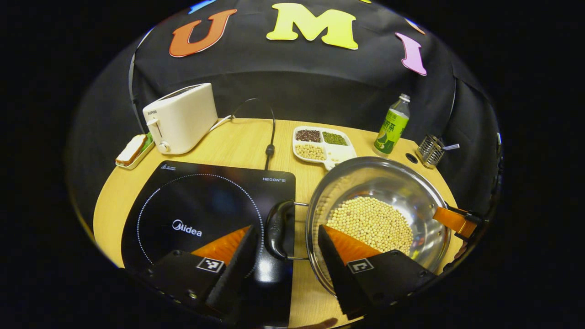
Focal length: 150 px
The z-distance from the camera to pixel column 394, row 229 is 17.3 cm.
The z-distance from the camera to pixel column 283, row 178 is 20.9 cm.
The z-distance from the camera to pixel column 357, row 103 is 48.3 cm.
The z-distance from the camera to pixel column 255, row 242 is 12.9 cm.
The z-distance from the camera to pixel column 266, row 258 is 12.4 cm.
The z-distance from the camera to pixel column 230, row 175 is 20.2 cm.
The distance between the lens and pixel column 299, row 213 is 19.8 cm.
